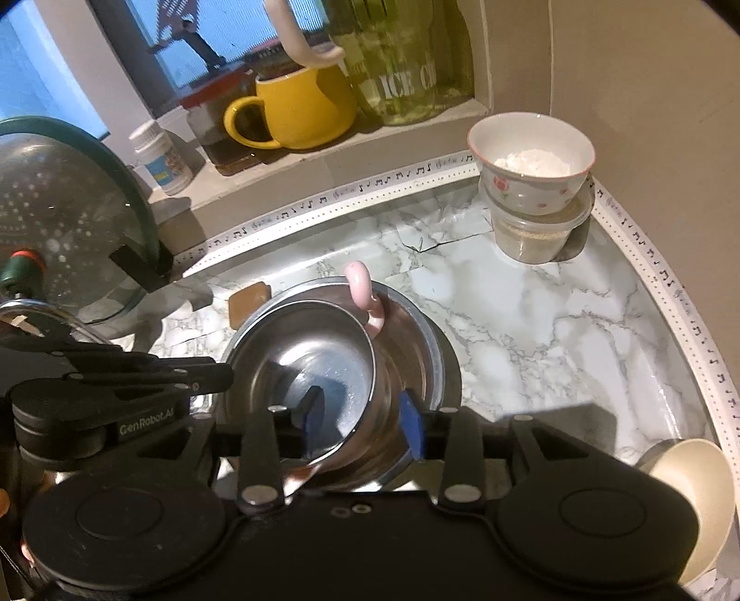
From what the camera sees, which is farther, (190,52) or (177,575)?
(190,52)

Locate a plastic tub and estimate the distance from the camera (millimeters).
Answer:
(537, 236), 280 millimeters

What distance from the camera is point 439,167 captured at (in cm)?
32.8

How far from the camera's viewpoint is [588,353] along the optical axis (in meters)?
0.25

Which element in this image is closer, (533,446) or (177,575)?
(177,575)

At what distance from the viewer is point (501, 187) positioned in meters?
0.24

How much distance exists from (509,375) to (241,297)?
28.6cm

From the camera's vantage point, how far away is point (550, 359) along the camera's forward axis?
0.26 meters

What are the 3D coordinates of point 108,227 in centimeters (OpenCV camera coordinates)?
(-25.5, -8.4, 26.7)

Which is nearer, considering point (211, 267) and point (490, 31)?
point (490, 31)

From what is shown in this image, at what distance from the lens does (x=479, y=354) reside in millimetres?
280

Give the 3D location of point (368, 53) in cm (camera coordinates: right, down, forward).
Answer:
(0.4, -22.1, 23.3)

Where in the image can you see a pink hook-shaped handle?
(366,296)

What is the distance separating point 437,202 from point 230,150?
22.3 cm

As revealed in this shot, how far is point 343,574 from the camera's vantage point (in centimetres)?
3.8

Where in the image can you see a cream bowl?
(694, 499)

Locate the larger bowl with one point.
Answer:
[416,342]

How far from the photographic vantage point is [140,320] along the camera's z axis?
394 mm

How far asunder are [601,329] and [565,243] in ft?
0.33

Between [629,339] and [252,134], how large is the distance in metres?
0.40

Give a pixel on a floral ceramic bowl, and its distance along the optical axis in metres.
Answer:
[532,167], 0.270 metres

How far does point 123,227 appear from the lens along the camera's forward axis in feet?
0.88
